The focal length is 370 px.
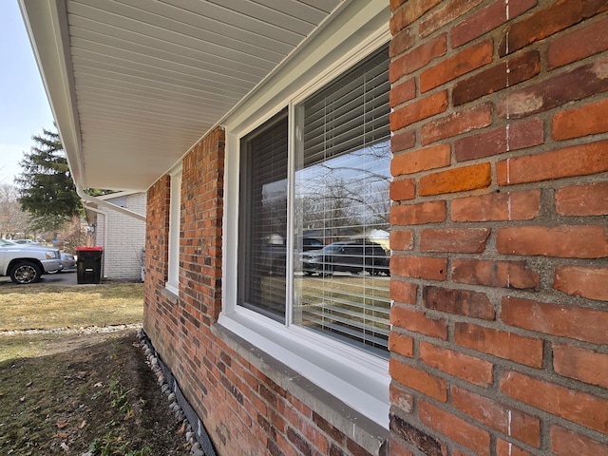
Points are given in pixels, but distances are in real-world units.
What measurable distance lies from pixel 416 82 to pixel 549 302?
693mm

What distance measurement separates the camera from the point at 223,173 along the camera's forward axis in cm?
297

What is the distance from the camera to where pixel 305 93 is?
2096 mm

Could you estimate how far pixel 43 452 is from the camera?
307 centimetres

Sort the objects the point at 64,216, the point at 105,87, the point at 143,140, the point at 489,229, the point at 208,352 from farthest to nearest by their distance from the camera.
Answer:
the point at 64,216 > the point at 143,140 > the point at 208,352 > the point at 105,87 > the point at 489,229

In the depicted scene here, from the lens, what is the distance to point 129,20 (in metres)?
1.61

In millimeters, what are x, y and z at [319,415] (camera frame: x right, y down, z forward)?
(68, 810, 1604)

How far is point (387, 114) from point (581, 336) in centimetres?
113

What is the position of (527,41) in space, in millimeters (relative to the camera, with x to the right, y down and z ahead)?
(500, -417, 830)

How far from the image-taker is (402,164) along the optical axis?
1132mm

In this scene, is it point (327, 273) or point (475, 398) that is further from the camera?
point (327, 273)

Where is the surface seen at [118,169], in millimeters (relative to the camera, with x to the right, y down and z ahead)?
(-2536, -798, 5070)

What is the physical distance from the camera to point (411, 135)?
1104 mm

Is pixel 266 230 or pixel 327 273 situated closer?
pixel 327 273

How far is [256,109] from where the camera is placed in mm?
2494

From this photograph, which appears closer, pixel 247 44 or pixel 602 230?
pixel 602 230

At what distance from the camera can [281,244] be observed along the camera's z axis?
2396 mm

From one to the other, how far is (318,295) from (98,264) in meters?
12.8

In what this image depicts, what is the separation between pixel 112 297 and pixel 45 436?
770 centimetres

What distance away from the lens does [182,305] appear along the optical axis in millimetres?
3793

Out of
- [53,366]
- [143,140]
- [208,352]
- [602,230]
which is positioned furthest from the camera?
[53,366]

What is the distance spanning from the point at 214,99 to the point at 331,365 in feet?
6.04

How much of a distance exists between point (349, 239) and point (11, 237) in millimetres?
34662
